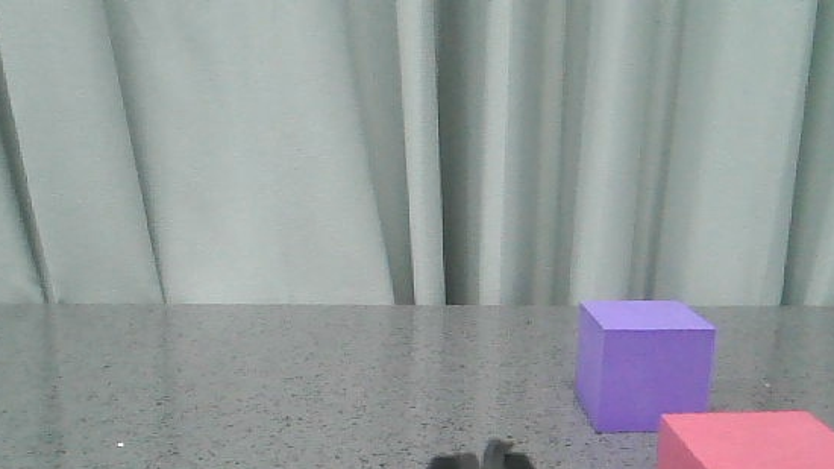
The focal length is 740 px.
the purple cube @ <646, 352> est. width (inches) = 3
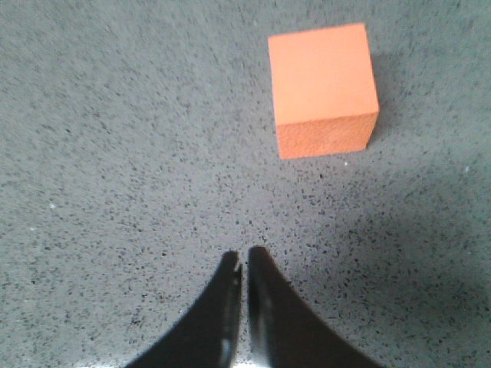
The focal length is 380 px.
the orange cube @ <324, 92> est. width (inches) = 2
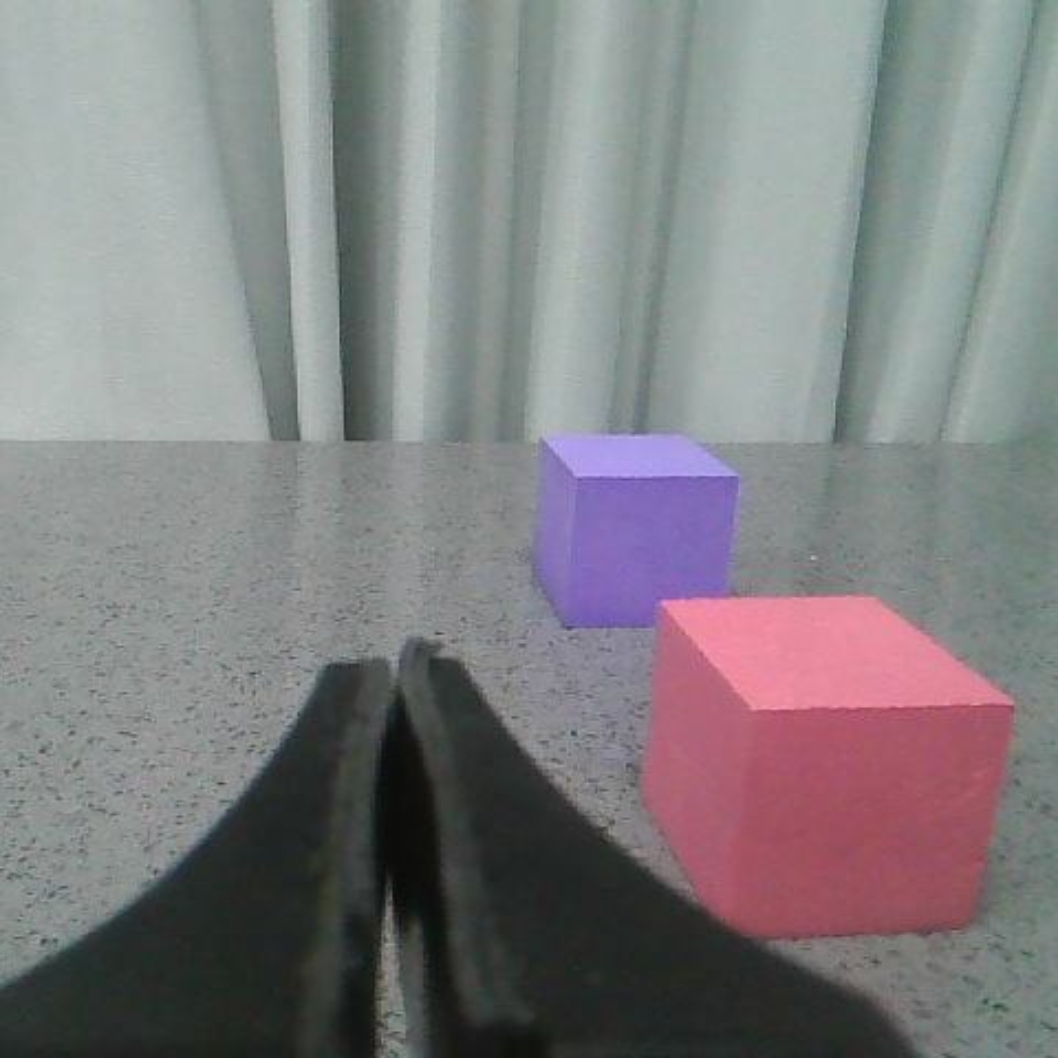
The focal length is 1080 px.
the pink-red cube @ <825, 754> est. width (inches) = 3
